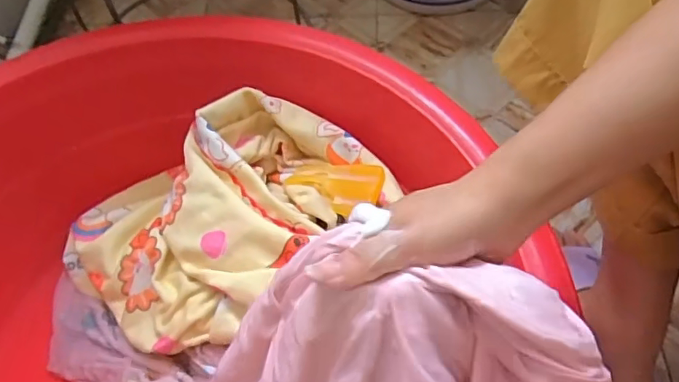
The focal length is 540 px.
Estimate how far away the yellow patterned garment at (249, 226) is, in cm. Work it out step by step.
Opposite edges: (116, 322), (344, 129)
Real span: about 31.7 cm
Apparent span = sqrt((344 - 116)^2 + (322 - 129)^2) = 299 px
Distance = focal length * real span / apparent span = 540 * 31.7 / 299 = 57.3 cm
